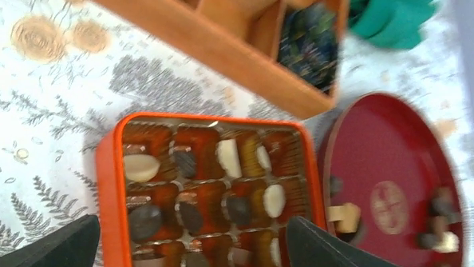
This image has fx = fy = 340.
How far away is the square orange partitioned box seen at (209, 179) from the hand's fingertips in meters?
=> 0.149
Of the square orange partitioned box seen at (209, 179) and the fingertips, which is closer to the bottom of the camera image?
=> the fingertips
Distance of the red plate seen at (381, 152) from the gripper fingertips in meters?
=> 0.407
